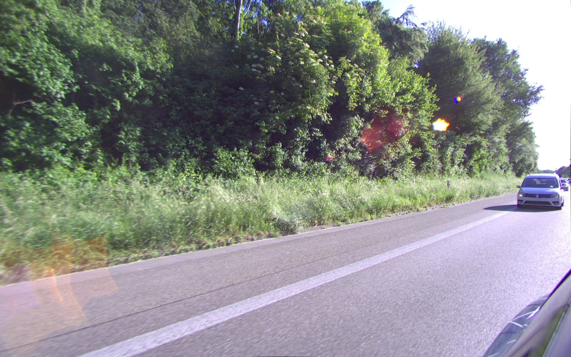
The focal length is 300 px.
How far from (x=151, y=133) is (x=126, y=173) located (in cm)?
189

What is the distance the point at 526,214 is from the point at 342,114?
9.23m

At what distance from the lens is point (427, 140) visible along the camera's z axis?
978 inches

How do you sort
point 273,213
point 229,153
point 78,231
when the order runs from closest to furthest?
1. point 78,231
2. point 273,213
3. point 229,153

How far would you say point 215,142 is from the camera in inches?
440

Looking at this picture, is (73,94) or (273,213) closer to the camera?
(273,213)

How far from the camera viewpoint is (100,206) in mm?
6512

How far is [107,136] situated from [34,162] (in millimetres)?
1948

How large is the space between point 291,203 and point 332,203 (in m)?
1.34

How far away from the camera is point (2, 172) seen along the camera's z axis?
22.5 ft

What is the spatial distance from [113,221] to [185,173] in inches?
190

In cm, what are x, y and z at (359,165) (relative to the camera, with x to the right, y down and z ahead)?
(477, -55, 1800)

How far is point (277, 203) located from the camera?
28.3 ft

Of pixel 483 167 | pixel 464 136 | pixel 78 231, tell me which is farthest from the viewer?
pixel 483 167

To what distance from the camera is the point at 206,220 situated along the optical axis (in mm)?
6853

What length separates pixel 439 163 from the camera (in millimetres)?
26113

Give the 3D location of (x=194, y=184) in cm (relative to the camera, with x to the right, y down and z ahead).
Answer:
(-291, 29, 982)

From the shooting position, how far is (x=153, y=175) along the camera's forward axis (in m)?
9.21

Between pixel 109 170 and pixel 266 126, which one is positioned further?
pixel 266 126

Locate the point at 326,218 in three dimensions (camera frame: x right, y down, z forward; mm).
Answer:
(1411, 1305, 9302)

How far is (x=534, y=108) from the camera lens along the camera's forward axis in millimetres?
44371

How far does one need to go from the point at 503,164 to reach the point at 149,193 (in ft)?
217

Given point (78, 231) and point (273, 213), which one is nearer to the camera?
point (78, 231)
